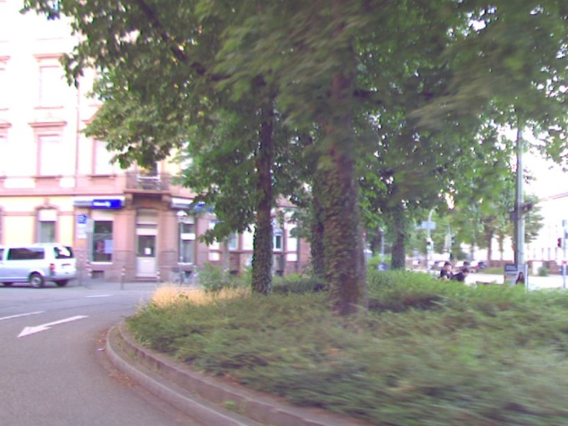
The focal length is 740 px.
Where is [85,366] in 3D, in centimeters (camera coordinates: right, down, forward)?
(-280, 214, 1128)

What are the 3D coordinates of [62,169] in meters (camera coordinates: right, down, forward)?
(-11.37, -2.19, 41.86)

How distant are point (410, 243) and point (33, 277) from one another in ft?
58.1

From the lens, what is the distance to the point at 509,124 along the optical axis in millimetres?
9323

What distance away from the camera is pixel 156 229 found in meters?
40.5

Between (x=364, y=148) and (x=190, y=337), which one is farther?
(x=190, y=337)

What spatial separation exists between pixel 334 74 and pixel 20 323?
12.9 meters

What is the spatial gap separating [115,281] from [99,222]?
3195 mm

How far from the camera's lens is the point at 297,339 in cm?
919

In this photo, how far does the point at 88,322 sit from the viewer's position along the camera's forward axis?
18.7 m

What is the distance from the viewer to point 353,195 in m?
11.2

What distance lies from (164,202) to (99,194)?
353 centimetres

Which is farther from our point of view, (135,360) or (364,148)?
(135,360)

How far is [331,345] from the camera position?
7.79 m

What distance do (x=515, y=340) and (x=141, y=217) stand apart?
34010mm

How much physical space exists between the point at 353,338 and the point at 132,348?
415 centimetres

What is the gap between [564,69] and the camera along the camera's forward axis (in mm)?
9746

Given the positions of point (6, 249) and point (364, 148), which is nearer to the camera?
point (364, 148)

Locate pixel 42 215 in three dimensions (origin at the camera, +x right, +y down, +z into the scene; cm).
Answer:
(-1260, 18, 4237)

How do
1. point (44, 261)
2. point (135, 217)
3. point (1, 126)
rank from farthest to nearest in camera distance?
point (1, 126)
point (135, 217)
point (44, 261)

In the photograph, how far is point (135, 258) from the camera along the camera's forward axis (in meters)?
40.3

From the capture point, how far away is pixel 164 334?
33.1 feet

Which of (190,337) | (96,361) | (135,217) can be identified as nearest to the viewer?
(190,337)
